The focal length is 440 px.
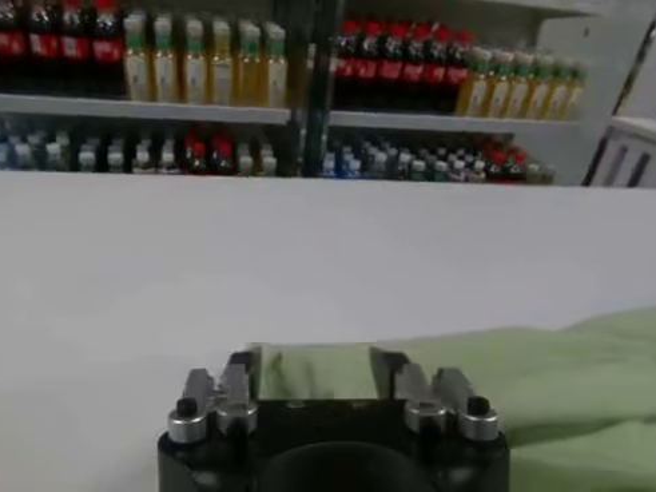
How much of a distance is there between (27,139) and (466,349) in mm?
1326

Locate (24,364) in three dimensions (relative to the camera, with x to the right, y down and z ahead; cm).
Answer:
(-18.7, 7.3, 25.4)

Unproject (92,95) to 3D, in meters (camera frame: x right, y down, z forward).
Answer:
(-0.599, -0.383, 1.077)

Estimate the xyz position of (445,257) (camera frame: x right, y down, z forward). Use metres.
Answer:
(0.118, 0.012, 0.457)

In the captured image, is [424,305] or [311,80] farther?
[311,80]

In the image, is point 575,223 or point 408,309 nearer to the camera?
point 408,309

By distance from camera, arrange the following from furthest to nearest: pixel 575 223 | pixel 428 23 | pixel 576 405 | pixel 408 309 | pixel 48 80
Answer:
pixel 428 23 > pixel 48 80 > pixel 575 223 > pixel 408 309 > pixel 576 405

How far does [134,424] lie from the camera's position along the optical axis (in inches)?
9.20

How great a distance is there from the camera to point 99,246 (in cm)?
37.6

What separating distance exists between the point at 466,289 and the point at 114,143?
46.84 inches

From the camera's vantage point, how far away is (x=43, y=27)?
988mm

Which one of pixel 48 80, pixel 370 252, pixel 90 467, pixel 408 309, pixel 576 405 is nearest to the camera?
pixel 90 467

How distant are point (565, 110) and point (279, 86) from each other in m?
0.944

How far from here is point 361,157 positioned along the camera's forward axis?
146.5 cm

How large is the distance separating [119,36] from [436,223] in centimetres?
96.7

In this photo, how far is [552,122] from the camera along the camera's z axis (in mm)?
1472

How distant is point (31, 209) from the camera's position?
41.0cm

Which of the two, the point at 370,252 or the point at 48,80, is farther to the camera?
the point at 48,80

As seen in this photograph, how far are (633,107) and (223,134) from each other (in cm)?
219.9

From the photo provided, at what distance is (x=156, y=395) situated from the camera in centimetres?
25.3

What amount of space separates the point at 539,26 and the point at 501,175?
0.634 meters

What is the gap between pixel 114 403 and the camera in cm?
24.3

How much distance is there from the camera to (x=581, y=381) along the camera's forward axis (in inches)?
12.19
